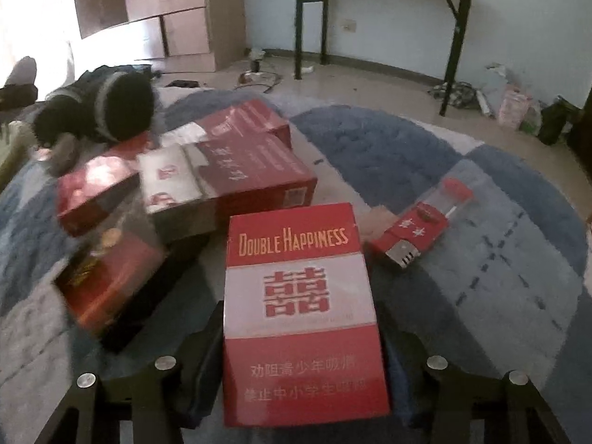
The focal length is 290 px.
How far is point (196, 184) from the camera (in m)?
0.145
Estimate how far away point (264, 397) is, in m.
0.078
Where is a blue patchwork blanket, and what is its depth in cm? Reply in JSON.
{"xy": [507, 240], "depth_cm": 16.4}
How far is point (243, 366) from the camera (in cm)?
8.3
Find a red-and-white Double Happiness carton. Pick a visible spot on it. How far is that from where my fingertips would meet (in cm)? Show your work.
Where the fingertips would meet: pixel (300, 315), depth: about 12.9 cm
Red-and-white Double Happiness carton: pixel (304, 315), depth: about 9.1 cm
Forward = object depth - fingertip depth = 9.1 - 12.9 = -3.8 cm
Right of the fingertips: about 0.1 cm
Down from the fingertips: about -1.1 cm
Total distance = sqrt(forward^2 + right^2 + down^2) = sqrt((-3.8)^2 + 0.1^2 + (-1.1)^2) = 4.0 cm
